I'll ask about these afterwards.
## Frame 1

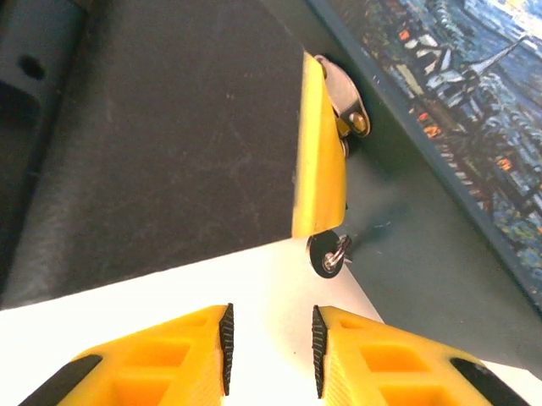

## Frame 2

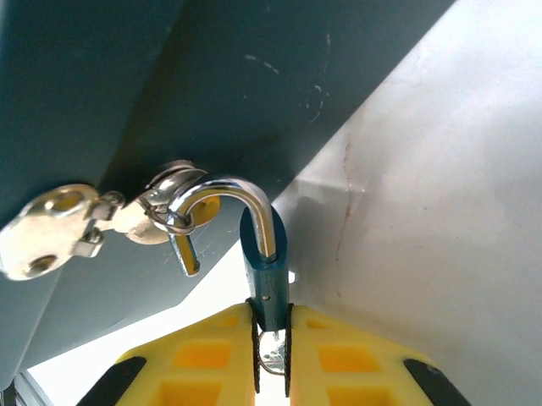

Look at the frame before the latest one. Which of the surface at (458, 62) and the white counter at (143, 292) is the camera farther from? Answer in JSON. {"result": "white counter at (143, 292)"}
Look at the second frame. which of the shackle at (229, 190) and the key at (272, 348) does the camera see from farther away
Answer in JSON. {"result": "key"}
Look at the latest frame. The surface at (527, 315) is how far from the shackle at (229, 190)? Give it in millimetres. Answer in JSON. {"result_mm": 65}
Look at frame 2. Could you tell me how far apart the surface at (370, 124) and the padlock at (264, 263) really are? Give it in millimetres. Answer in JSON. {"result_mm": 43}
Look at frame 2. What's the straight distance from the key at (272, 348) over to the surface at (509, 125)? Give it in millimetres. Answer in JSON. {"result_mm": 78}
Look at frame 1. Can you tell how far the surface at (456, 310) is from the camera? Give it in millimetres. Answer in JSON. {"result_mm": 88}
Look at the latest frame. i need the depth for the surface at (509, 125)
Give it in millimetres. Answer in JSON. {"result_mm": 65}
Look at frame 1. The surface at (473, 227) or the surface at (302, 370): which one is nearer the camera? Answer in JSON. {"result": "surface at (473, 227)"}
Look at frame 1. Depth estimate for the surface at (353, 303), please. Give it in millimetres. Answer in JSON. {"result_mm": 151}
